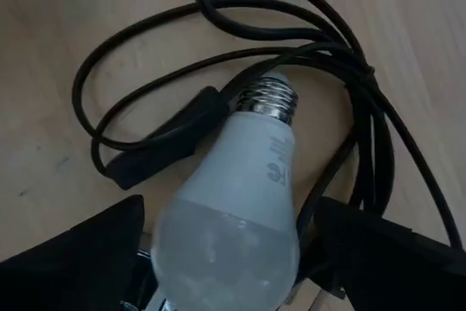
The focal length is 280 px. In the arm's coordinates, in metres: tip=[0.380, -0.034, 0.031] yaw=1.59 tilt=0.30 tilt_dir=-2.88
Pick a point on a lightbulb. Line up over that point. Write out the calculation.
Lightbulb: at (235, 217)
Spot straight below the gripper: (228, 204)
Gap right in the image ≈ 0.002 m
Gap up in the image ≈ 0.000 m
Image right, in the arm's axes = (cos(yaw), sin(yaw)) = (cos(1.59), sin(1.59)) = (-0.019, 1.000)
Image up, in the arm's axes = (-sin(yaw), cos(yaw)) = (-1.000, -0.019)
Move = gap right * image right + gap up * image up = 0.002 * (-0.019, 1.000) + 0.000 * (-1.000, -0.019) = (0.000, 0.002) m
Goal = tip + move = (0.380, -0.034) + (0.000, 0.002) = (0.380, -0.032) m
Length of the move = sqrt(0.000^2 + 0.002^2) = 0.002 m
Already lined up (within 0.02 m)? 0.002 < 0.02, so yes
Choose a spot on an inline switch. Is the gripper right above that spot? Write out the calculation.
Inline switch: at (166, 142)
Spot straight below the gripper: (228, 204)
Gap right in the image ≈ -0.028 m
Gap up in the image ≈ 0.024 m
Image right, in the arm's axes = (cos(yaw), sin(yaw)) = (cos(1.59), sin(1.59)) = (-0.019, 1.000)
Image up, in the arm's axes = (-sin(yaw), cos(yaw)) = (-1.000, -0.019)
Move = gap right * image right + gap up * image up = -0.028 * (-0.019, 1.000) + 0.024 * (-1.000, -0.019) = (-0.023, -0.028) m
Goal = tip + move = (0.380, -0.034) + (-0.023, -0.028) = (0.357, -0.062) m
Length of the move = sqrt((-0.023)^2 + (-0.028)^2) = 0.036 m
Lined up (within 0.02 m)? 0.036 >= 0.02, so no
